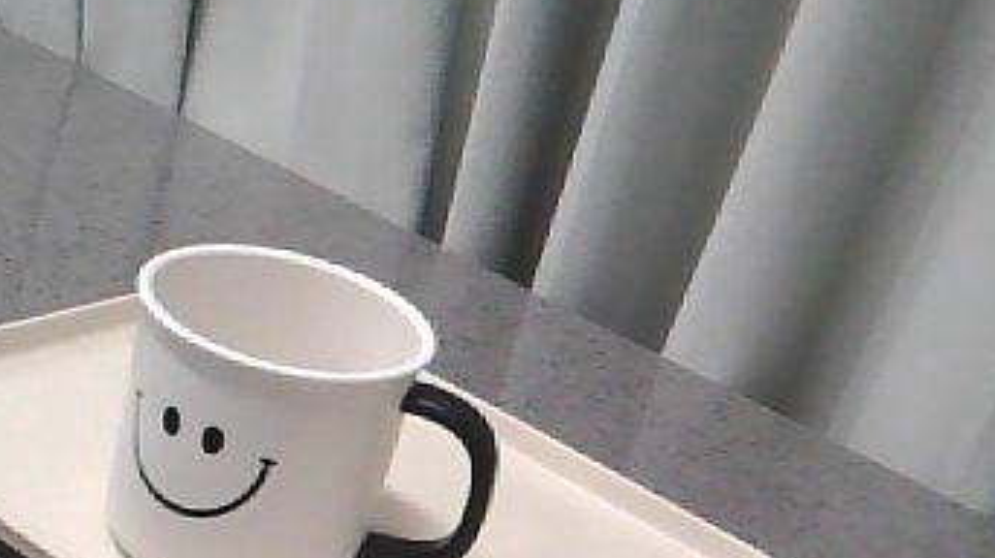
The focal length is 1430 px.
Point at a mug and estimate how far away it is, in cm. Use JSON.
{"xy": [289, 414], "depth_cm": 41.1}
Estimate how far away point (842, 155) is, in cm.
68.6
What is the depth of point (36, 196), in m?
0.72
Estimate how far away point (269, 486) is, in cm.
42.2
